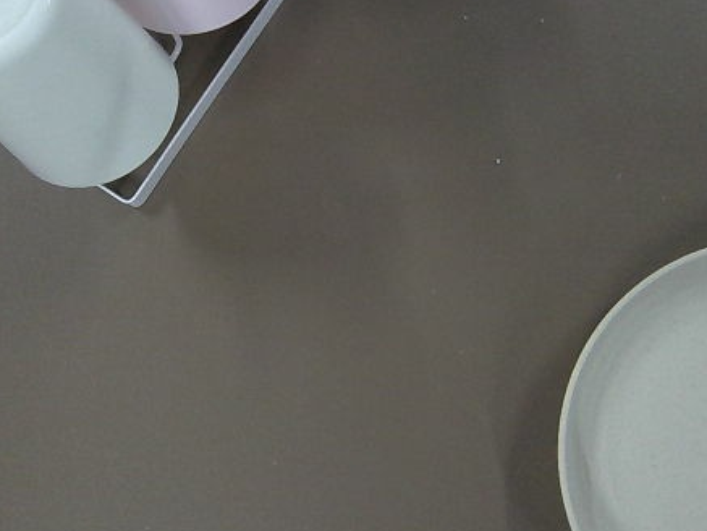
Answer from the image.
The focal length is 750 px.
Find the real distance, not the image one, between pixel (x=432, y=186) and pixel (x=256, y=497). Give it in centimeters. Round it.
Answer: 18 cm
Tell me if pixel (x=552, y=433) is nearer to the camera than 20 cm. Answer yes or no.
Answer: no
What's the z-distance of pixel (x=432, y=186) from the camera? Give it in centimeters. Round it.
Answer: 39 cm
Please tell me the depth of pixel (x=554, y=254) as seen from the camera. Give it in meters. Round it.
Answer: 0.38 m
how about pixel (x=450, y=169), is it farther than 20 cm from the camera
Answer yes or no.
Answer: yes
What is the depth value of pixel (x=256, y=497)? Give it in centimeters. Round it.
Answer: 38 cm
